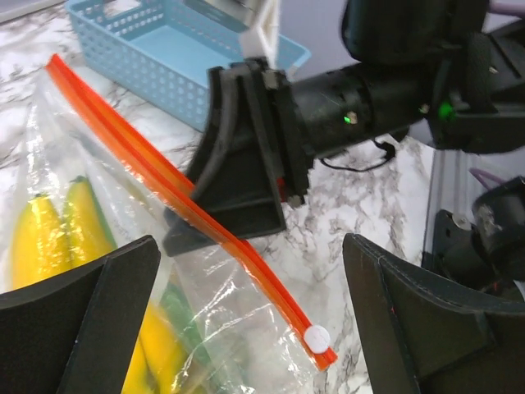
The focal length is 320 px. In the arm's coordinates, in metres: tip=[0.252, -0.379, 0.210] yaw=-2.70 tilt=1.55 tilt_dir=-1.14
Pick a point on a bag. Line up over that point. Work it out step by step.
Bag: pixel (225, 330)
Where the gripper would land: (226, 297)
Error right in the image ~ 0.002 m
Error up in the image ~ -0.017 m
Image right, in the arm's axes = (cos(yaw), sin(yaw)) = (cos(-2.70), sin(-2.70)) = (-0.904, -0.427)
Image up, in the arm's axes = (-sin(yaw), cos(yaw)) = (0.427, -0.904)
Move = error right * image right + error up * image up = 0.002 * (-0.904, -0.427) + (-0.017) * (0.427, -0.904) = (-0.009, 0.015) m
Target = tip + move = (0.252, -0.379) + (-0.009, 0.015) = (0.243, -0.364) m
Distance to move = sqrt((-0.009)**2 + 0.015**2) = 0.017 m
Lined up already (within 0.02 m)? 0.017 < 0.02, so yes
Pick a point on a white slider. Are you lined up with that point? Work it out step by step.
White slider: pixel (259, 40)
Where the gripper would land: (226, 297)
Error right in the image ~ -0.006 m (measured in the arm's xy plane; from this camera angle, the point appears right of the landing spot)
Error up in the image ~ 0.110 m
Image right, in the arm's axes = (cos(yaw), sin(yaw)) = (cos(-2.70), sin(-2.70)) = (-0.904, -0.427)
Image up, in the arm's axes = (-sin(yaw), cos(yaw)) = (0.427, -0.904)
Move = error right * image right + error up * image up = -0.006 * (-0.904, -0.427) + 0.110 * (0.427, -0.904) = (0.052, -0.097) m
Target = tip + move = (0.252, -0.379) + (0.052, -0.097) = (0.304, -0.476) m
Distance to move = sqrt(0.052**2 + (-0.097)**2) = 0.110 m
Lined up (within 0.02 m)? 0.110 >= 0.02, so no
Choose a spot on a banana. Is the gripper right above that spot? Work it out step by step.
Banana: pixel (41, 256)
Where the gripper would land: (226, 297)
Error right in the image ~ -0.116 m
Error up in the image ~ 0.019 m
Image right, in the arm's axes = (cos(yaw), sin(yaw)) = (cos(-2.70), sin(-2.70)) = (-0.904, -0.427)
Image up, in the arm's axes = (-sin(yaw), cos(yaw)) = (0.427, -0.904)
Move = error right * image right + error up * image up = -0.116 * (-0.904, -0.427) + 0.019 * (0.427, -0.904) = (0.113, 0.032) m
Target = tip + move = (0.252, -0.379) + (0.113, 0.032) = (0.365, -0.347) m
Distance to move = sqrt(0.113**2 + 0.032**2) = 0.117 m
Lined up (within 0.02 m)? 0.117 >= 0.02, so no
